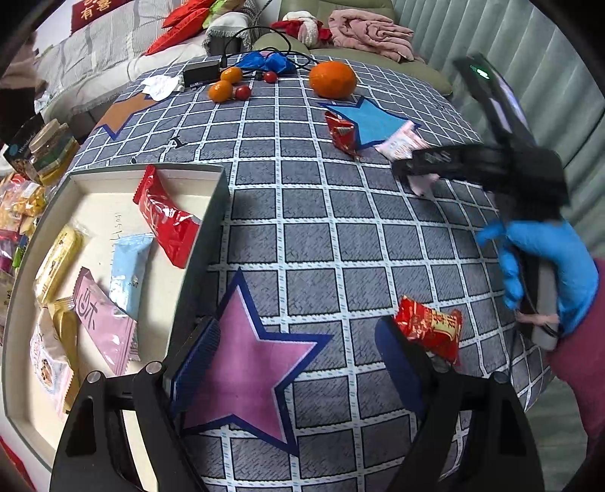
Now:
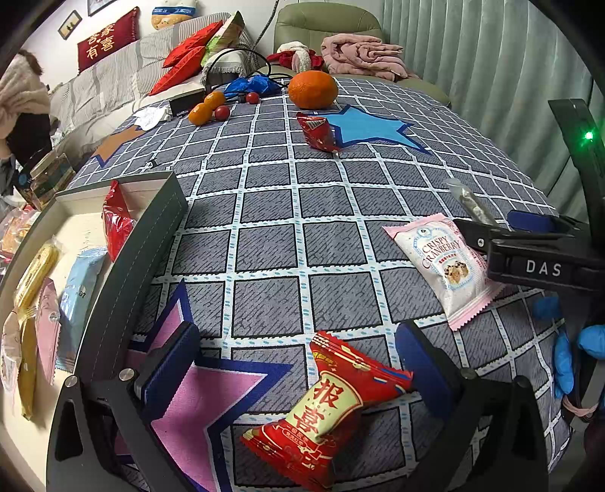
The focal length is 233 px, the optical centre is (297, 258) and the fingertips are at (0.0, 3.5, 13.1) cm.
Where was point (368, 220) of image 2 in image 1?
[385, 224]
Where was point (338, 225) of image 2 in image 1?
[362, 226]
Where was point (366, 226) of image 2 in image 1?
[383, 229]
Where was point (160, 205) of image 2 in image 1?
[216, 201]
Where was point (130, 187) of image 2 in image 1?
[168, 173]
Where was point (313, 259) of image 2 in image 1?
[344, 254]
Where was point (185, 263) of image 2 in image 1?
[239, 253]
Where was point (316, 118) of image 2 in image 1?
[344, 123]
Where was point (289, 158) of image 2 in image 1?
[317, 157]
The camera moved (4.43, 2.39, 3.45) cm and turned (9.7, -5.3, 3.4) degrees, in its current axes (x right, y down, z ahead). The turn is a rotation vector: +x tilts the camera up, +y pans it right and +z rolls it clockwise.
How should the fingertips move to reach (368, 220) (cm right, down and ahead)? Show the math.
In image 1: (385, 224)
Lens distortion: small
Corrected for the turn = (385, 224) rotated by (-9.7, 5.3, -3.4) degrees = (408, 257)
Shift in x = 408 - 368 = 40 px
Pixels from centre = 408 - 297 = 111 px
Depth = (focal length * move right - pixels from centre * move ahead) / shift = (233 * 4.43 - 111 * 3.45) / 40 = (1032.19 - 382.95) / 40 = 649.24 / 40 = 16.2 cm
Right of the camera ≈ 5.2 cm
Down from the camera ≈ -2.7 cm
From the fingertips = (right, down, depth) - fingertips = (5.2, -2.7, 16.2) - (0.0, 3.5, 13.1) = (5.2, -6.2, 3.1) cm
Would closing now pinch that exact spot? no
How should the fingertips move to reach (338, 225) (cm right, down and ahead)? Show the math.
In image 1: (362, 226)
Lens distortion: small
Corrected for the turn = (362, 226) rotated by (-9.7, 5.3, -3.4) degrees = (384, 261)
Shift in x = 384 - 338 = 46 px
Pixels from centre = 384 - 297 = 87 px
Depth = (focal length * move right - pixels from centre * move ahead) / shift = (233 * 4.43 - 87 * 3.45) / 46 = (1032.19 - 300.15) / 46 = 732.04 / 46 = 15.9 cm
Right of the camera = (x - centre x) * depth / focal length = (338 - 297) * 15.9 / 233 = 2.8 cm
Down from the camera = (y - centre y) * depth / focal length = (225 - 258) * 15.9 / 233 = -2.3 cm
From the fingertips = (right, down, depth) - fingertips = (2.8, -2.3, 15.9) - (0.0, 3.5, 13.1) = (2.8, -5.8, 2.8) cm
Would closing now pinch that exact spot? no
